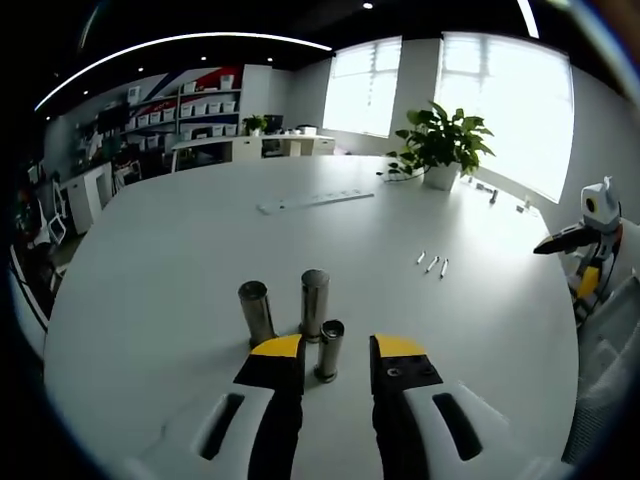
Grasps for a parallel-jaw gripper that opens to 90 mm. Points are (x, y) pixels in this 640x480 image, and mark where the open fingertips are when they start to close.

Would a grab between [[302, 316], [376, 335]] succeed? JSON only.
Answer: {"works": false, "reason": "misses"}

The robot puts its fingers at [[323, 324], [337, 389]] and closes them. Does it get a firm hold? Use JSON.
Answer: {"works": true}

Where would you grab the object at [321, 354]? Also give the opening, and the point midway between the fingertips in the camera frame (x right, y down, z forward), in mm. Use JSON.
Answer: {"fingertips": [[297, 359], [353, 349]], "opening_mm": 38, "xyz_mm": [-4, 72, 124]}

